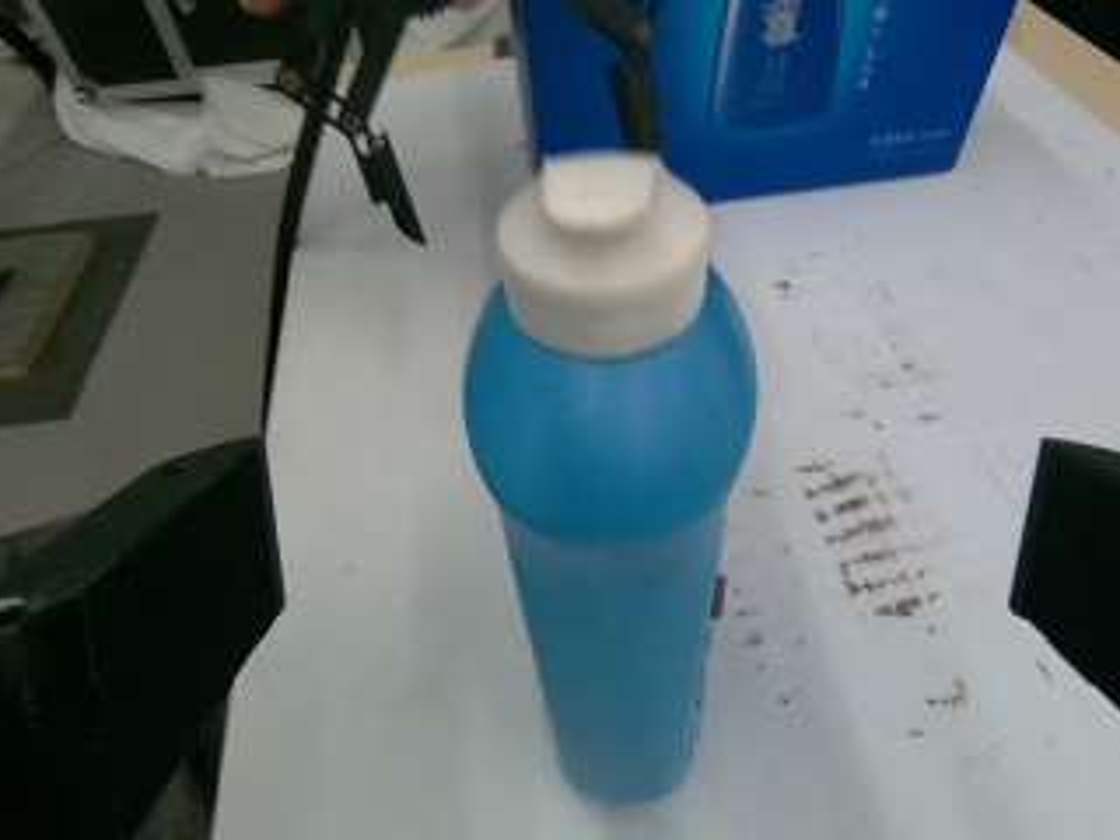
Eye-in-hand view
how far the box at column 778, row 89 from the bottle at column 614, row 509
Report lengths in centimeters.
I get 34.7 cm.
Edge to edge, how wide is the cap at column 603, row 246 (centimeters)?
Just about 2.9 cm.
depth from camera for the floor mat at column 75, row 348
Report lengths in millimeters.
It's roughly 1403 mm from the lens.
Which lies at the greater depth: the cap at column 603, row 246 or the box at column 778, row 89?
Probably the box.
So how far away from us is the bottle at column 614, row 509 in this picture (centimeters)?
Close to 11.7 cm.
